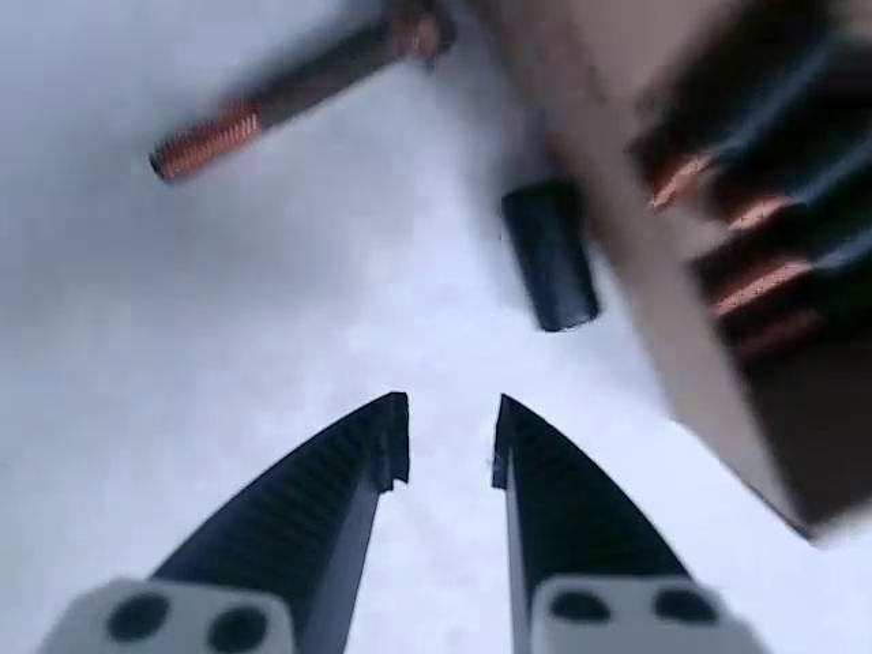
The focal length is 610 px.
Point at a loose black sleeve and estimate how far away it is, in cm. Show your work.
Position in the image: (548, 254)
Edge pixels: (534, 183), (571, 329)
Size in pixels = √((571 − 534)² + (329 − 183)²) = 151 px
True size ≈ 3.6 cm
Depth = focal length × true size / size in pixels = 610 × 3.6 / 151 = 14.5 cm
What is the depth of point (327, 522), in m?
0.094
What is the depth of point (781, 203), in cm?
15.1
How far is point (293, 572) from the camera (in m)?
0.083
